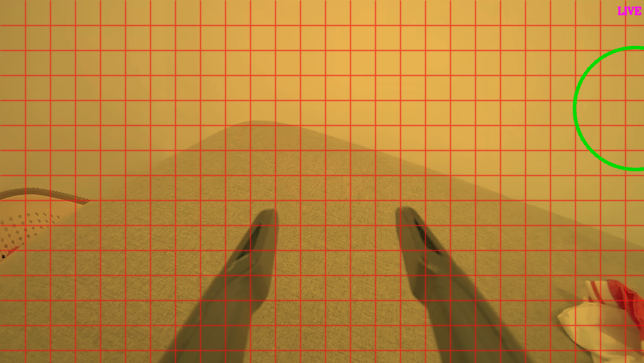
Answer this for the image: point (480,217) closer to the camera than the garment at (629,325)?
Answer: no
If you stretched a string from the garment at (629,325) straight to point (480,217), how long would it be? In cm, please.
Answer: 15.9 centimetres
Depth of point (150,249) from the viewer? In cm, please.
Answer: 26.3 centimetres
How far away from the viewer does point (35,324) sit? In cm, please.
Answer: 20.1 centimetres
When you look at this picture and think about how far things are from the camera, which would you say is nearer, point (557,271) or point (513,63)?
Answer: point (557,271)
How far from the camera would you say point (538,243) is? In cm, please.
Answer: 31.0 centimetres
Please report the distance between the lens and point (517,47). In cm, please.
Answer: 44.2 centimetres
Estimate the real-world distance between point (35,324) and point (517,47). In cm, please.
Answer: 64.5 centimetres
